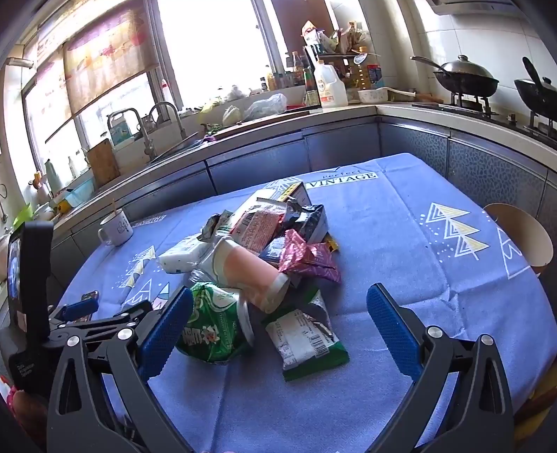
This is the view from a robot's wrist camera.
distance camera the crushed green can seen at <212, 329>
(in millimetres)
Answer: Approximately 202 millimetres.
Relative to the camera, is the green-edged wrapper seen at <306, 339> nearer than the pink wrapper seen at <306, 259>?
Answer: Yes
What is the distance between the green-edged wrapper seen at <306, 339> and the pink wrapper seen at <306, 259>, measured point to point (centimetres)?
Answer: roughly 8.3 centimetres
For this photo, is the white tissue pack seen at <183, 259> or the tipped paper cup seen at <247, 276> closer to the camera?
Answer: The tipped paper cup, I think.
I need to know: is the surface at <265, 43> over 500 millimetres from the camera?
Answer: Yes
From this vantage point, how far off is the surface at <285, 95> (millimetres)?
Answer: I'd estimate 1133 millimetres.
